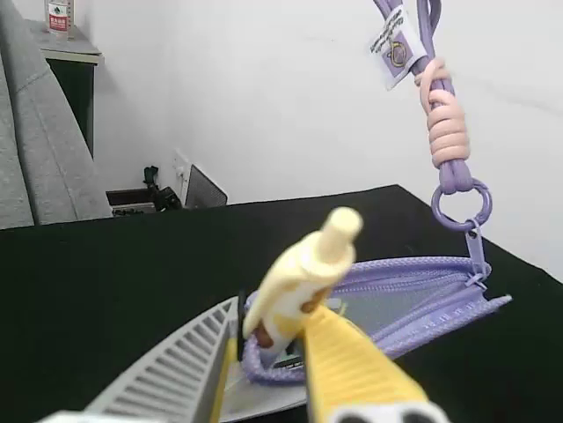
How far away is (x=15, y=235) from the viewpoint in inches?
16.34

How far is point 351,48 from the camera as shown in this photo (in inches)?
33.78

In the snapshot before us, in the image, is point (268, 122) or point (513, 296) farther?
point (268, 122)

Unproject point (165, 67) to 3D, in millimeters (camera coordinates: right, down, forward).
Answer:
(-433, -578, 1644)

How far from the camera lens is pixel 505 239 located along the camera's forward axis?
64.1cm

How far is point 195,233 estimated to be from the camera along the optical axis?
19.18 inches

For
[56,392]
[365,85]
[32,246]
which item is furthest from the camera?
[365,85]

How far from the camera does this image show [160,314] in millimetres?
365

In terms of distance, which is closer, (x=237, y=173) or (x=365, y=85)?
(x=365, y=85)

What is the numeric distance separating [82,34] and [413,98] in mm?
1290

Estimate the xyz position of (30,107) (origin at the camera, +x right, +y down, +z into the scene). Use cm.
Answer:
(-31.5, -13.1, 52.5)

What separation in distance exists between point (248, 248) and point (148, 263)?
0.119 metres

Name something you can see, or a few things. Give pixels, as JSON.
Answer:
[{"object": "pink coil", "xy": [444, 115]}, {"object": "ring", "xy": [460, 203]}, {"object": "cream-coloured pen", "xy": [303, 264]}]

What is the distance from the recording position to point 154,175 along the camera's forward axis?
5.984 ft

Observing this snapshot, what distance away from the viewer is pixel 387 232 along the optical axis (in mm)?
596

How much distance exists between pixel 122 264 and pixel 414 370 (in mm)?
302

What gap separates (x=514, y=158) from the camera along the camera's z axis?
0.620 metres

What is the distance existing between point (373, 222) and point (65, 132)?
0.468 meters
